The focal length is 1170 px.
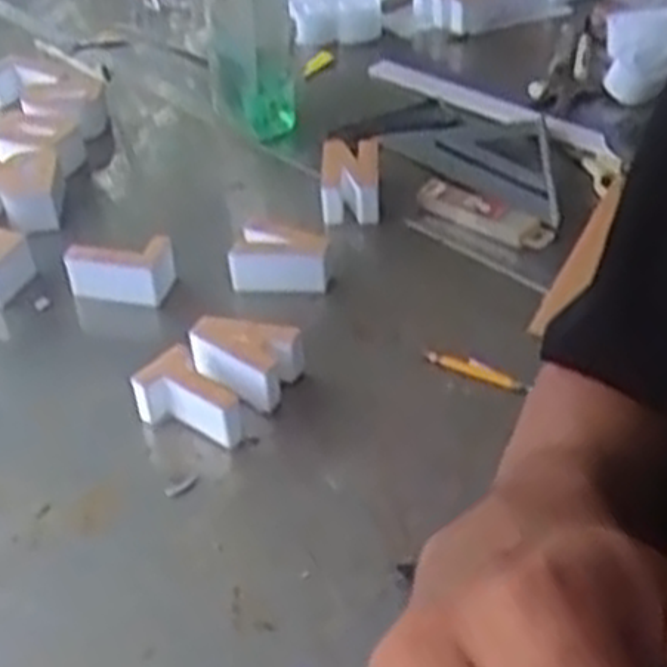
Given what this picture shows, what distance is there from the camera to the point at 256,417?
3.043 ft

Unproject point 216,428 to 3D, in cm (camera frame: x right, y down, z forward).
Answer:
(-9.1, 7.4, 91.1)

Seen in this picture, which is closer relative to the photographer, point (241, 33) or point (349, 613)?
point (349, 613)

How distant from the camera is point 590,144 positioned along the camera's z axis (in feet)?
3.975

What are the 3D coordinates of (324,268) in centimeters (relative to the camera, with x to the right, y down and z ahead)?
(-0.8, -5.8, 105.9)

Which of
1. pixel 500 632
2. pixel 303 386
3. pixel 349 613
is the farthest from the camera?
pixel 303 386

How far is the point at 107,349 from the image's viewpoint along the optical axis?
105.1 cm

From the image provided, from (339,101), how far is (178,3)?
0.364 meters

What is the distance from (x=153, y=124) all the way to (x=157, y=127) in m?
0.014

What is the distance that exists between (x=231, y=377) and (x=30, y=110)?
0.453 m

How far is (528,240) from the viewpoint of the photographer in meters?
1.093

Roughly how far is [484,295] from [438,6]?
0.545 meters

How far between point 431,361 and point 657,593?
2.500 ft

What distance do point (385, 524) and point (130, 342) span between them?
331 mm

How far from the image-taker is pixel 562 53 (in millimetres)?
1362

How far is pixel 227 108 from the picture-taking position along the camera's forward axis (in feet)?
4.295

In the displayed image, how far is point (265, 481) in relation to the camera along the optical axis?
0.891 m

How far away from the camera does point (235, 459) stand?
902 mm

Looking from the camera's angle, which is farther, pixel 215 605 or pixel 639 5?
pixel 639 5

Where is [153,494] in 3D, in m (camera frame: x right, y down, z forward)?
(-0.138, 0.124, 0.896)

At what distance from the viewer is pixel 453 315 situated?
1.030 metres

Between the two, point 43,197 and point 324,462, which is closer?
point 324,462

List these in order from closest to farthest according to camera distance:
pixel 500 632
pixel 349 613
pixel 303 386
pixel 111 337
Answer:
pixel 500 632
pixel 349 613
pixel 303 386
pixel 111 337
